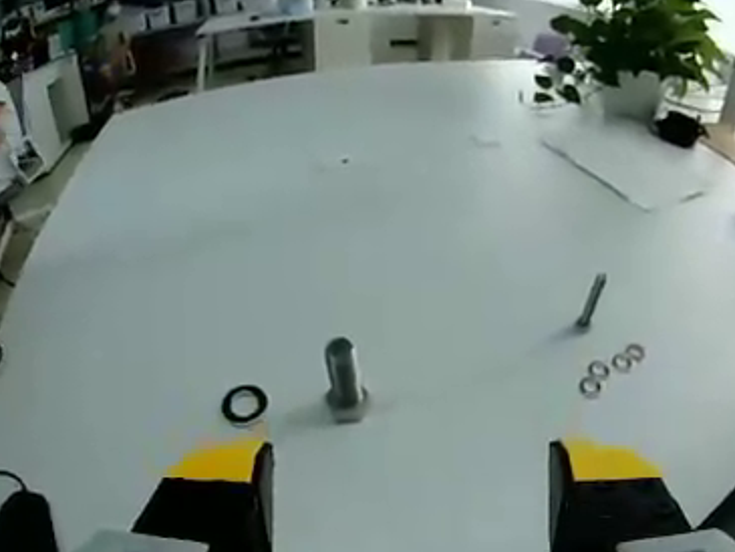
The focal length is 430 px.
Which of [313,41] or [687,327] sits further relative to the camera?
[313,41]

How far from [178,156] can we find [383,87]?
1.598 feet

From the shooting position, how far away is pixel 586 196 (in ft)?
1.691

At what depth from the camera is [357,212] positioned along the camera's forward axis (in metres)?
0.492

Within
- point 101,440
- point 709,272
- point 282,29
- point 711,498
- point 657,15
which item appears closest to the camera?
point 711,498

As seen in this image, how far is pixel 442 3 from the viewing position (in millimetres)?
3092

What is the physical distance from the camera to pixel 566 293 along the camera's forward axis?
37.6cm

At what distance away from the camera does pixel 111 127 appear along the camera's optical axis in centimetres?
83.7

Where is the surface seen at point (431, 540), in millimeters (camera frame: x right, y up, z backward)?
(35, -161, -220)

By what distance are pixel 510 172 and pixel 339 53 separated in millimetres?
2584

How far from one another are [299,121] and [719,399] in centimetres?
75.8

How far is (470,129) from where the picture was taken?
689 millimetres

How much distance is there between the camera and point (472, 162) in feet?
1.935

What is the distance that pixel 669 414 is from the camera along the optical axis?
0.262 meters

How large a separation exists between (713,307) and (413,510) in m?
0.371

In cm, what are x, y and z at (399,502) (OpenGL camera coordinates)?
(1.8, -14.3, -24.1)

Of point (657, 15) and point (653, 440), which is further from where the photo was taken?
point (657, 15)

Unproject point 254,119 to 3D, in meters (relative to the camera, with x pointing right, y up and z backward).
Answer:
(-0.224, 0.300, -0.771)

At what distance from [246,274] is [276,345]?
10.1cm

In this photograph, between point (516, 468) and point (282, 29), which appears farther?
point (282, 29)

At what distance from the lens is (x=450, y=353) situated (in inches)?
13.02

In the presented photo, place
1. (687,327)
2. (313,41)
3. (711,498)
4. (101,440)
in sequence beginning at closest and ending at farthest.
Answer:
(711,498)
(101,440)
(687,327)
(313,41)

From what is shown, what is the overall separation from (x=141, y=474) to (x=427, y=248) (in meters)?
0.338
